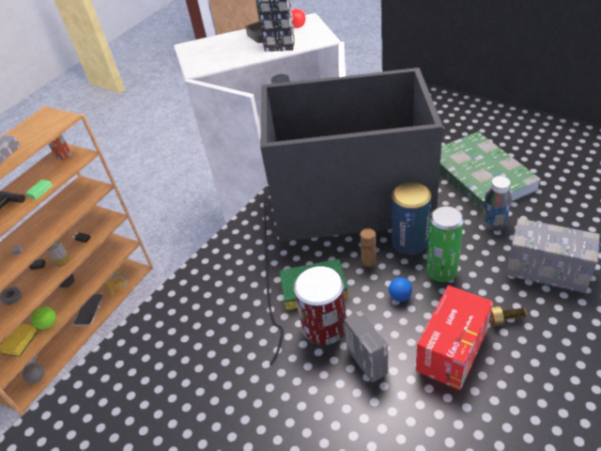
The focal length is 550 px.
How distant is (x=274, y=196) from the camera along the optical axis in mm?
976

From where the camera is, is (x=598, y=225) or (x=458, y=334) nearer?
(x=458, y=334)

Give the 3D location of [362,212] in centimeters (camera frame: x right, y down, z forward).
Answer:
(11.3, -2.3, 101.0)

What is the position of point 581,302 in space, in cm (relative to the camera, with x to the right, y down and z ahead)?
(45.8, 12.5, 87.1)

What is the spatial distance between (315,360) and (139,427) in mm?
272

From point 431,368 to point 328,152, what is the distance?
0.380 metres

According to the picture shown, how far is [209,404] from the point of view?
0.825 m

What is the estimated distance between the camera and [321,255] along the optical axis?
101.5cm

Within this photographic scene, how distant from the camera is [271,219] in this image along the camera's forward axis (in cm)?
110.1

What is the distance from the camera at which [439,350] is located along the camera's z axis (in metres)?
0.758

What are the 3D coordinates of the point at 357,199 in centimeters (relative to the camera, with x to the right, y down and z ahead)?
(10.2, -4.6, 98.8)

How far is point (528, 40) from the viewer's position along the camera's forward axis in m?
1.182

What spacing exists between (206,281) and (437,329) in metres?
0.429

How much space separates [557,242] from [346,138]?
1.251 ft

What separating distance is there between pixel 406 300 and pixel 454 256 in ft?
0.348

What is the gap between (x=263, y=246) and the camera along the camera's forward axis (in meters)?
1.049

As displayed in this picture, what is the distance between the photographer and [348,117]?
1091mm

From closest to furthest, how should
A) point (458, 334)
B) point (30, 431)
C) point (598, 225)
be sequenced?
point (458, 334) → point (30, 431) → point (598, 225)

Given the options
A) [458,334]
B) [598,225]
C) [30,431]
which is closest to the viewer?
[458,334]

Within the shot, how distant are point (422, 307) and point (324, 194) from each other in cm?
25.9

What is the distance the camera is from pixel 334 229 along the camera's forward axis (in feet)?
3.403
